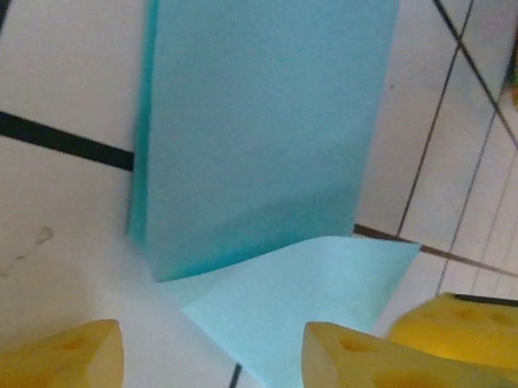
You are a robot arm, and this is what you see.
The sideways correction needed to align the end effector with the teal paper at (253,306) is 13 mm to the right.
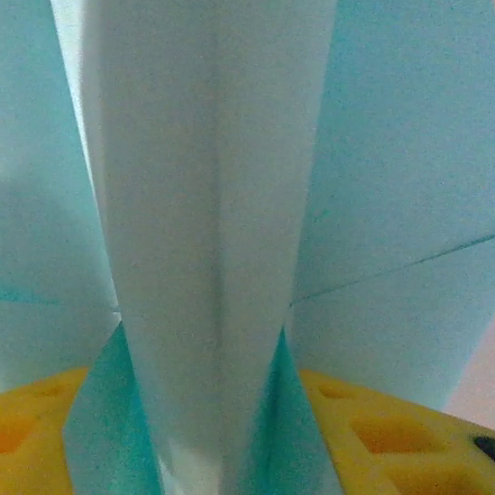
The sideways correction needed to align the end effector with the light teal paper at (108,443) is 14 mm to the left.
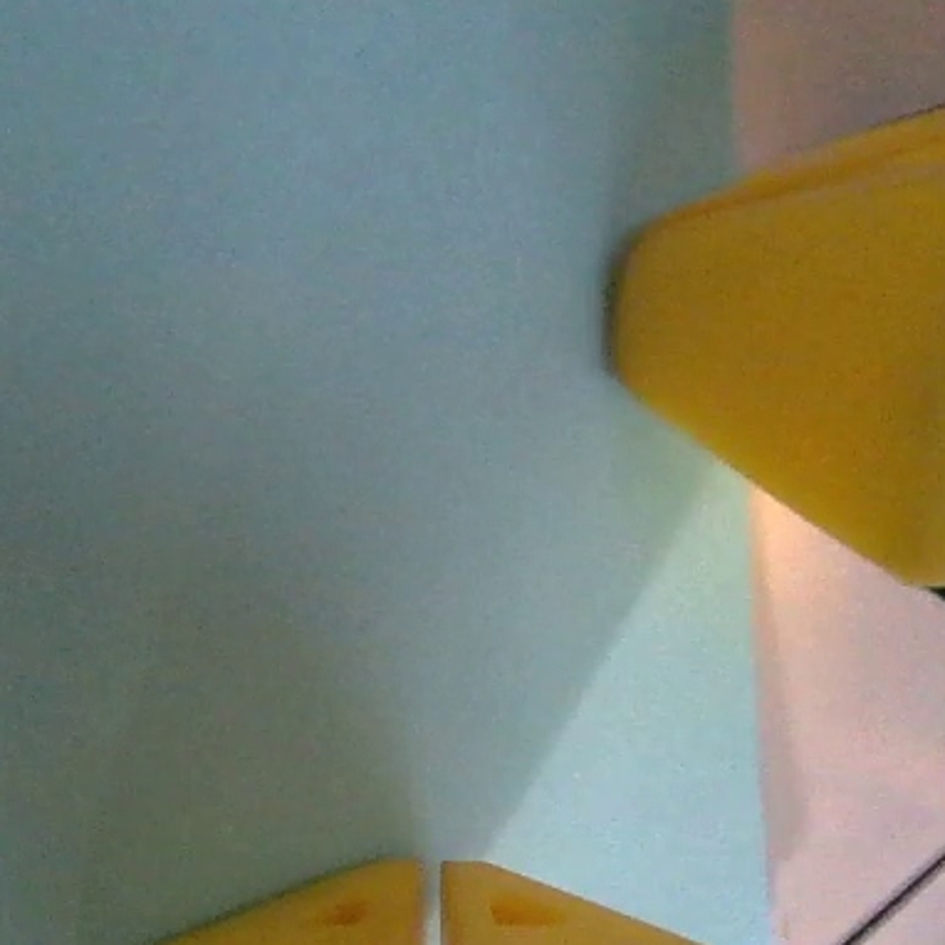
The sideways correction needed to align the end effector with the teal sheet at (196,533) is 17 mm to the left.
